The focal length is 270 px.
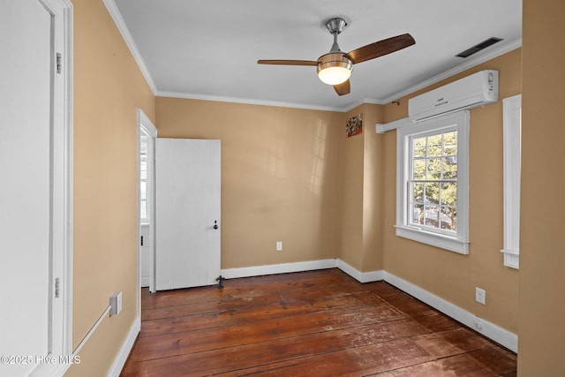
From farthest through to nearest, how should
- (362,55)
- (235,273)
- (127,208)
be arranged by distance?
(235,273) > (127,208) > (362,55)

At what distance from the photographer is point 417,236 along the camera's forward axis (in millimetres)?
3262

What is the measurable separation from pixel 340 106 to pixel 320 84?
3.48 ft

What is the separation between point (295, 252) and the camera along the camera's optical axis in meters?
4.16

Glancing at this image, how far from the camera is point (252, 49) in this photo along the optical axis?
2396mm

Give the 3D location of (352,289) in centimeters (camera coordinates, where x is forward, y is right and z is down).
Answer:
(354, 92, 132)

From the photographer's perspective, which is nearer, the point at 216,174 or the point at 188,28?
the point at 188,28

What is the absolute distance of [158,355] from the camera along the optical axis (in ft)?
7.20

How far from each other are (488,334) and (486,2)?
2.66m

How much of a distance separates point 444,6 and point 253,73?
1783mm

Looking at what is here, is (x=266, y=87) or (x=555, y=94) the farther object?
(x=266, y=87)

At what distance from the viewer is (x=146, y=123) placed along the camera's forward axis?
290cm

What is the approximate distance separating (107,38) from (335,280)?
3615mm

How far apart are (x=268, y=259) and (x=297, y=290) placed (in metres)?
0.74

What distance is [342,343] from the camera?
7.75 ft

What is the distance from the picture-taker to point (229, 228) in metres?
3.86

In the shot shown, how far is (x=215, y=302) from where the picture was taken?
3135 mm

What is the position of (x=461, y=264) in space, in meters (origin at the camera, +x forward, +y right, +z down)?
(2.73, 1.80, 0.77)

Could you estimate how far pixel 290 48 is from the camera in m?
2.36

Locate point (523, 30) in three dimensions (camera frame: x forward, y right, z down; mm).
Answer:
(906, 808, -528)

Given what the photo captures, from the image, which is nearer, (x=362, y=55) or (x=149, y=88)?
(x=362, y=55)

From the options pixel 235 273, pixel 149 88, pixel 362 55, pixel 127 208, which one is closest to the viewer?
pixel 362 55

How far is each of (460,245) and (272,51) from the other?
261cm
